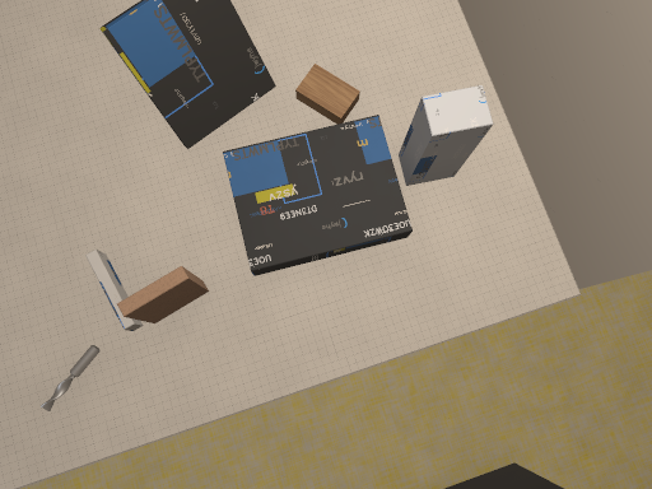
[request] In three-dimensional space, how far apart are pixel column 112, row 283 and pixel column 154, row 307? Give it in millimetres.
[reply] roughly 78 millimeters
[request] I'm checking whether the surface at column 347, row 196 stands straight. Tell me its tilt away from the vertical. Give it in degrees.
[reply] roughly 90 deg
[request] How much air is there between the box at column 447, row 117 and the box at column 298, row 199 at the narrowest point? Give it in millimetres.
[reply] roughly 16 millimeters
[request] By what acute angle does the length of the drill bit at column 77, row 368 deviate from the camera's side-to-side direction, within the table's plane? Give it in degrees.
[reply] roughly 52 deg
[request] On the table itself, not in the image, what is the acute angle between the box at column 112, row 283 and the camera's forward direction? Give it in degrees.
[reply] roughly 35 deg
